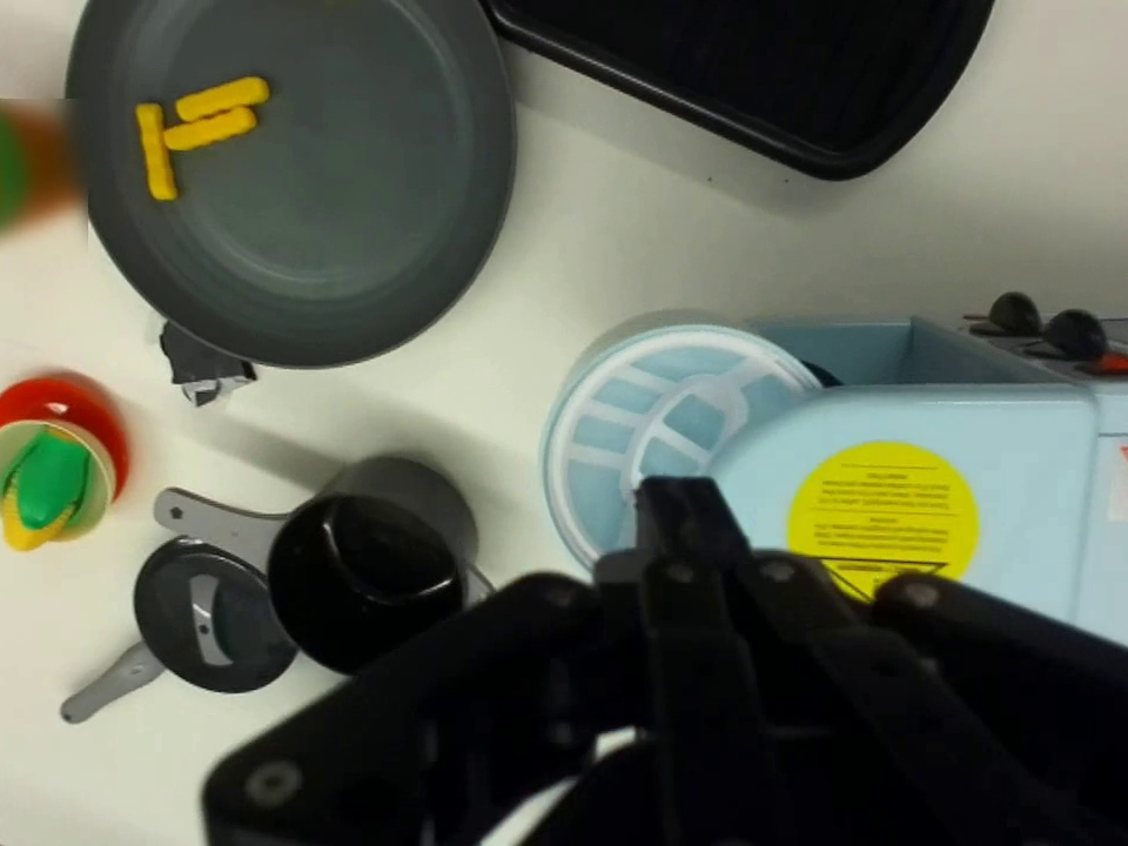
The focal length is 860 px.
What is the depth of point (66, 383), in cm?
55.7
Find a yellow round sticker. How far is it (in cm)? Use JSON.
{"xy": [885, 507], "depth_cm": 30.5}
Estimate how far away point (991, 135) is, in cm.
45.8
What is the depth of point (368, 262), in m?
0.51
